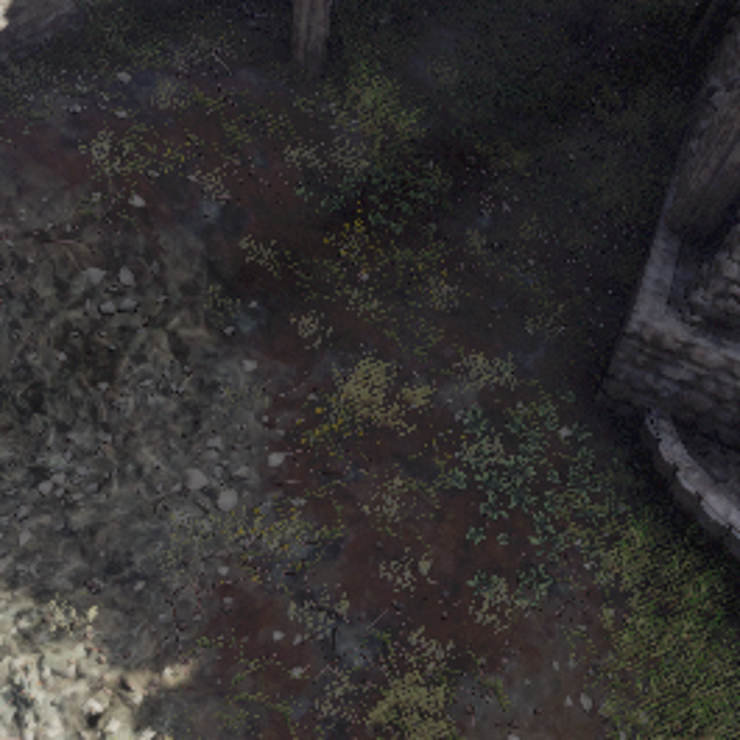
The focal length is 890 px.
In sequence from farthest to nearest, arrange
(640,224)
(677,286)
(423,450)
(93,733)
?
(640,224) > (677,286) > (423,450) > (93,733)

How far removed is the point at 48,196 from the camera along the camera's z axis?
344 inches

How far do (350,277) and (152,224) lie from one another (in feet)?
7.25

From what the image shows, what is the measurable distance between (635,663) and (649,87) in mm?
8836

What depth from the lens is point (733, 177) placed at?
9.63 metres

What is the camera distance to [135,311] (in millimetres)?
8900

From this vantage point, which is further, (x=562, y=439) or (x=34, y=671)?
(x=562, y=439)

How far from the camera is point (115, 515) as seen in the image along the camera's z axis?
795cm

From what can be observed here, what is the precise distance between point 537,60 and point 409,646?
9439 millimetres

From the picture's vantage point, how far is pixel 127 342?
8.80 metres

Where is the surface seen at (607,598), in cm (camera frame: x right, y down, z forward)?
(218, 206, 811)

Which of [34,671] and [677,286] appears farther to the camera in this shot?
[677,286]

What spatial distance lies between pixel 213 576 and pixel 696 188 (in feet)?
21.8

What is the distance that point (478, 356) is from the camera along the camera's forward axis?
9569mm

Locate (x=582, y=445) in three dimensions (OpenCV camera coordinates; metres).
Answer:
(2.21, 0.76, 9.15)

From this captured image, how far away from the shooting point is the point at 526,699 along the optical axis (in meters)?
7.45

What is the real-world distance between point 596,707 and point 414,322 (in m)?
4.34

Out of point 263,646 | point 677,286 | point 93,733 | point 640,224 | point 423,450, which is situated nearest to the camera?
point 93,733

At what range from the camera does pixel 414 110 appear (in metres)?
11.6

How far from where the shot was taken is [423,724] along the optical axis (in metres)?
7.08

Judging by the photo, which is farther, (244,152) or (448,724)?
(244,152)

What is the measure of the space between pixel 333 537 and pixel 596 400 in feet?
10.6

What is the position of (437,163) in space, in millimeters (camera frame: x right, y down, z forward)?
(894, -2682, 11354)
